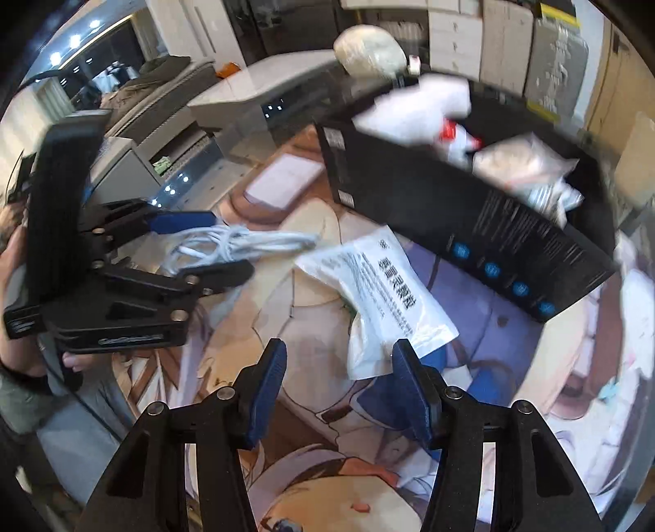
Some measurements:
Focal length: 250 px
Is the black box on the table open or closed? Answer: The black box is open at the top.
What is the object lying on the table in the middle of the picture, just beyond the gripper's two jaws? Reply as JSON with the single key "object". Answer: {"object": "white packet with black printing"}
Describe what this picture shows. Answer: A gripper with two black jaws reaches over a table with a cartoon-patterned surface, where a white packet, a coiled white cable and an open black box of items sit, while a person's hand holds another black gripper device at the left.
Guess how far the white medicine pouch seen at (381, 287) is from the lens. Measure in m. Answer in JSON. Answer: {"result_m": 0.143}
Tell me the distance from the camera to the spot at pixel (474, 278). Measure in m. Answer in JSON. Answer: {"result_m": 0.140}
